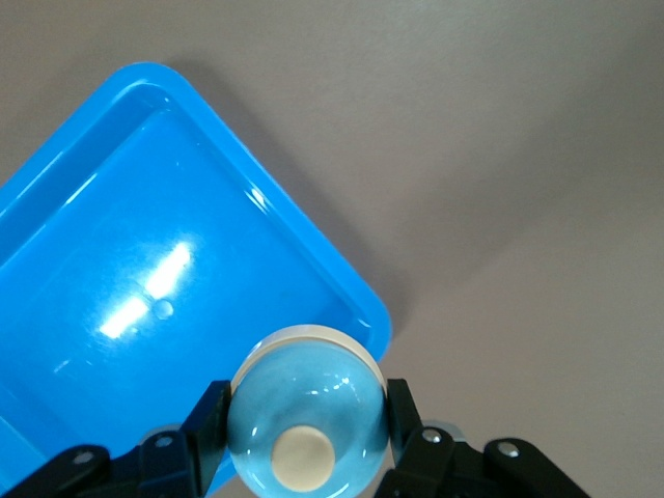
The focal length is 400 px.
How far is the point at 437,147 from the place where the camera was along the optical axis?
0.293m

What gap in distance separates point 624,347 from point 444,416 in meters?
0.153

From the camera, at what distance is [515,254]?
30.6cm

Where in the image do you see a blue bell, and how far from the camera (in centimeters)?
(306, 407), 13.1 centimeters

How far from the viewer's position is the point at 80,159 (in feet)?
0.901

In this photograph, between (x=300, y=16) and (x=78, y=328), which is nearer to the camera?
(x=300, y=16)

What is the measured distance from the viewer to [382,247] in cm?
30.6

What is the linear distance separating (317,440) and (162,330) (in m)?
0.228

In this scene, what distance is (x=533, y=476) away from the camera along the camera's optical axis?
0.094m

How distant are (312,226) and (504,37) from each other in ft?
0.621

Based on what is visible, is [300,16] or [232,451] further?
[300,16]

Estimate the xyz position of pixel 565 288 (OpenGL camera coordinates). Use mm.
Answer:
(180, -30, -310)

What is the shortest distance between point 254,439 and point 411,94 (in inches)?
9.73

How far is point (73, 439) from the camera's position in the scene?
32.4 centimetres

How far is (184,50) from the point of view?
0.284 m

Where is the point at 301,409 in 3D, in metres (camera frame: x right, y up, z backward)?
(-0.011, -0.052, -0.131)

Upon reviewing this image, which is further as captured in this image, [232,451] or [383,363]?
[383,363]

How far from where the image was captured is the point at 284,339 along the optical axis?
15.5 centimetres
